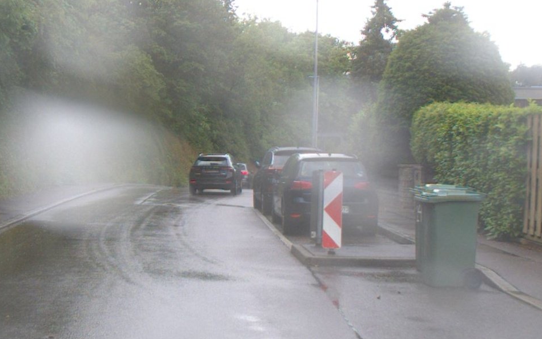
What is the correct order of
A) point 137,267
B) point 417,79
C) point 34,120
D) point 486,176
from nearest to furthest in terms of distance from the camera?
point 137,267 < point 486,176 < point 417,79 < point 34,120

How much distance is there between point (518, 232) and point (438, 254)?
4.31m

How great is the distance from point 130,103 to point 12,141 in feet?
91.1

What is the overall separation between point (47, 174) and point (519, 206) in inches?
784

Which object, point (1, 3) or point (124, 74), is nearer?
point (1, 3)

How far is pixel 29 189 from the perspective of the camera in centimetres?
2772

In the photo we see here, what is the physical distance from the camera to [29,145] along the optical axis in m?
29.5

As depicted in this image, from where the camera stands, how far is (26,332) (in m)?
7.60

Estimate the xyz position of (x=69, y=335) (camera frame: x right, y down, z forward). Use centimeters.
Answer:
(-167, 131, 755)

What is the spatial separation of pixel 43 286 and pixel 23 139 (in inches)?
794

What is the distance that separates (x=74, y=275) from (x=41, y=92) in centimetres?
2021

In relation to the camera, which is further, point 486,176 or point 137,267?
point 486,176

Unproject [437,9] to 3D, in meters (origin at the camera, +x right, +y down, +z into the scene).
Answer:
(4.14, -3.83, 23.52)

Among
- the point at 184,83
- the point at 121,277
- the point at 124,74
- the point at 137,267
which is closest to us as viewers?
the point at 121,277

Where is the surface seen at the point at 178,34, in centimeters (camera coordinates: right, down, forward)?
(-724, -1004, 7169)

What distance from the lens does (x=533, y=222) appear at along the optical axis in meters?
14.4

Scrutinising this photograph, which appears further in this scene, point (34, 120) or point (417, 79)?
point (34, 120)

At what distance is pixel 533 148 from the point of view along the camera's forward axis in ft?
47.1

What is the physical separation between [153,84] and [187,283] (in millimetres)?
53860

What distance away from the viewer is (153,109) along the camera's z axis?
70.6 metres

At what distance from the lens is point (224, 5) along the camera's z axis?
7375 centimetres

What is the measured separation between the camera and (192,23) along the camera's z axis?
238 feet

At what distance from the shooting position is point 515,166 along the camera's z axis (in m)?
14.5
